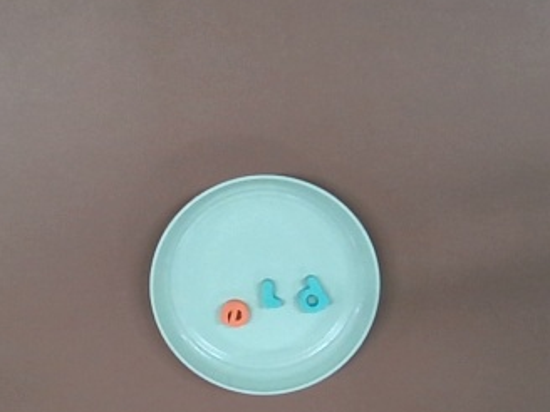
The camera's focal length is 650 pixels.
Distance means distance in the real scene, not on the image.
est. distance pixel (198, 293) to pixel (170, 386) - 0.099 meters.
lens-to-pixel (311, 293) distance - 0.579 meters.
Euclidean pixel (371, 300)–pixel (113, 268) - 0.232 meters.
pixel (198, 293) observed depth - 0.578 meters.
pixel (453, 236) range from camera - 0.584 meters.
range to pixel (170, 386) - 0.599 meters.
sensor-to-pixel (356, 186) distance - 0.574 meters.
